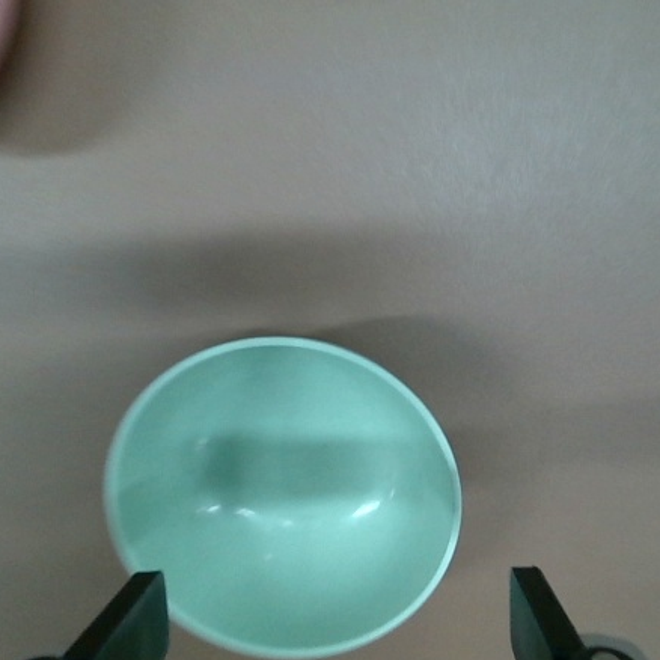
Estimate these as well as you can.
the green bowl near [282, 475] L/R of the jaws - Left.
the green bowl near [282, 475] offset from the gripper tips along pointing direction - 11.4 centimeters.
